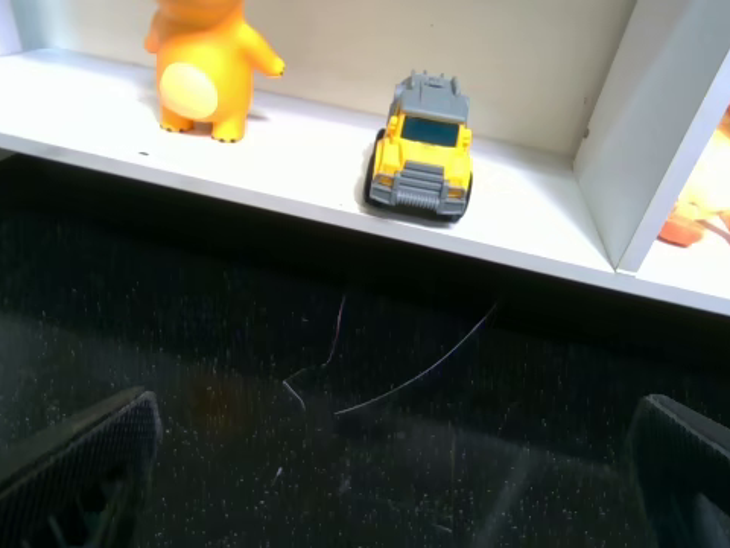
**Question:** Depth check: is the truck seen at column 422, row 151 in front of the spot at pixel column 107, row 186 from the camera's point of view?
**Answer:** Yes

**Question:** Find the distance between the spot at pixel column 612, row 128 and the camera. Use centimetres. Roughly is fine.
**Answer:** Approx. 34 cm

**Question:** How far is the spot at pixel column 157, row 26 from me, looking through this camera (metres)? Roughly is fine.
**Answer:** Approx. 0.33 m

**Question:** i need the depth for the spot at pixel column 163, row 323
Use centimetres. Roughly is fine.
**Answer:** Approx. 34 cm

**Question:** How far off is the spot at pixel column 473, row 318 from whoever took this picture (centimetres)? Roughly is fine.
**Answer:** Approx. 39 cm

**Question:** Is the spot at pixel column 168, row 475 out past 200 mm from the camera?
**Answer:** Yes

